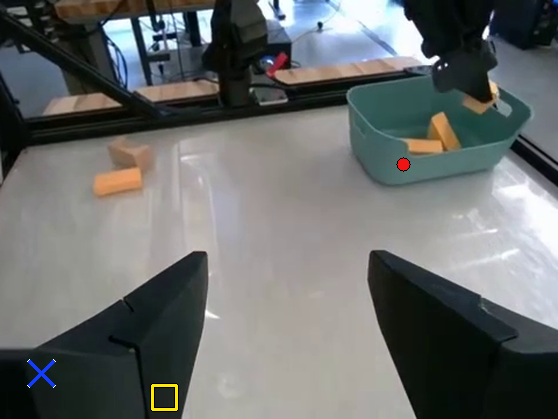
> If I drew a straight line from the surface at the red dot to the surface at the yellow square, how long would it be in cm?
42.9 centimeters
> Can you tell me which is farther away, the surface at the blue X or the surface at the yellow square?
the surface at the yellow square
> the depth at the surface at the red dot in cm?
45.2 centimeters
